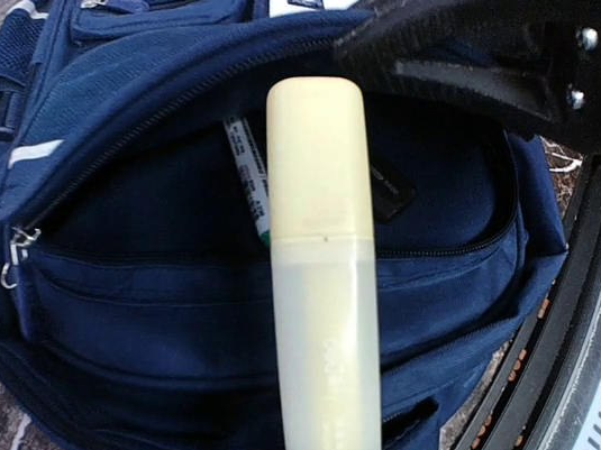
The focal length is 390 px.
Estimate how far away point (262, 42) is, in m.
0.083
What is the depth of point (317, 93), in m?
0.083
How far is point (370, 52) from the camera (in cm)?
8.3
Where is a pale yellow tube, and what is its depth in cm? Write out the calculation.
Position in the image: (319, 180)
Edge pixels: (275, 311), (375, 305)
Apparent size = sqrt((375 - 275)^2 + (311 - 305)^2) = 100 px
Physical size: about 2.2 cm
Distance from the camera = focal length * physical size / apparent size = 390 * 2.2 / 100 = 8.6 cm
